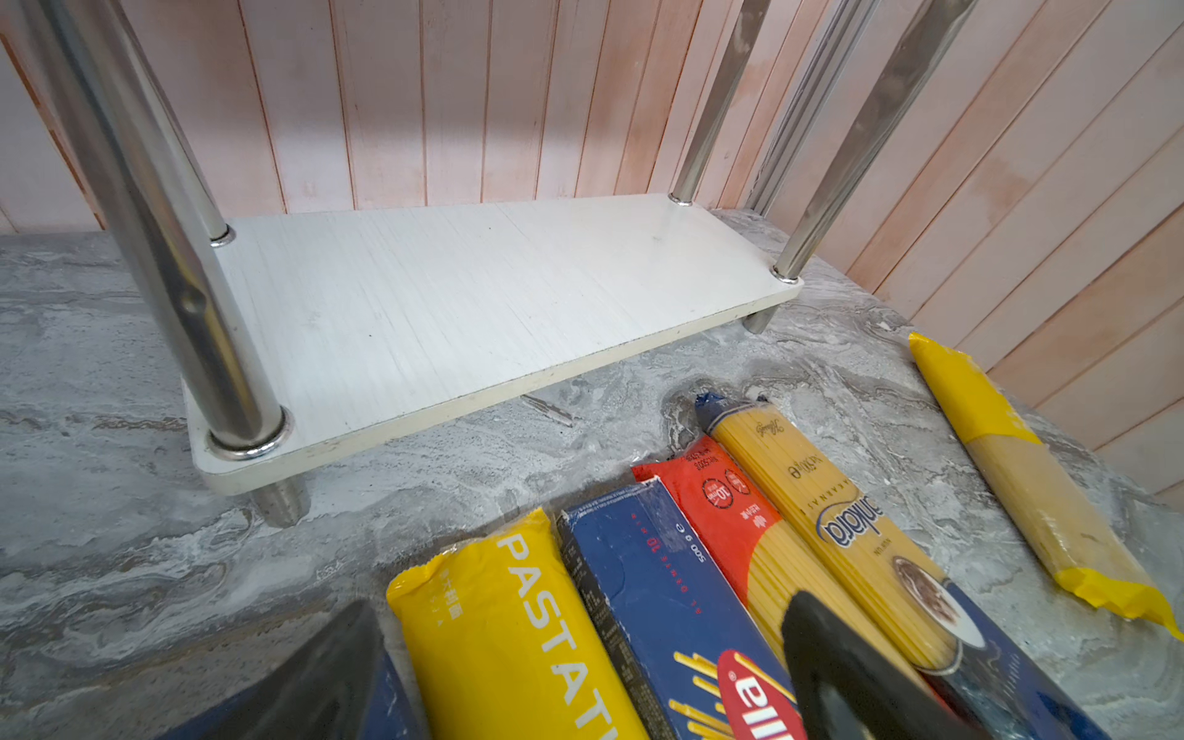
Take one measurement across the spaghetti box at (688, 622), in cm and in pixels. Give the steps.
Physical size ≈ 7.0 cm
Edges: (613, 660), (738, 598)
Size in the image = √((738 − 613)² + (660 − 598)²) = 140 px
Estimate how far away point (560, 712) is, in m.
0.172
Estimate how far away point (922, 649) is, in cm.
23.3
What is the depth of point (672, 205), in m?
0.494
